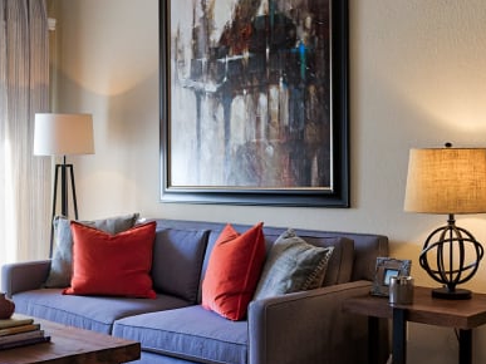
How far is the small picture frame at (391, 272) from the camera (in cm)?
368.6
